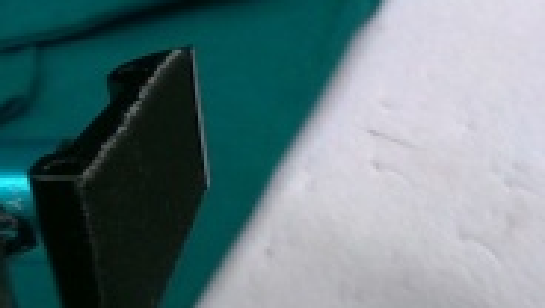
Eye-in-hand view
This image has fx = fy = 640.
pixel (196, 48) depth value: 21 cm
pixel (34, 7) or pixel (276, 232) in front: Pixel (276, 232)
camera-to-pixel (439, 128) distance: 17 cm
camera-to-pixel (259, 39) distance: 21 cm
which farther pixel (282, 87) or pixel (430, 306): Pixel (282, 87)
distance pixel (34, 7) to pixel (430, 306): 17 cm
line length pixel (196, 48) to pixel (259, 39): 2 cm
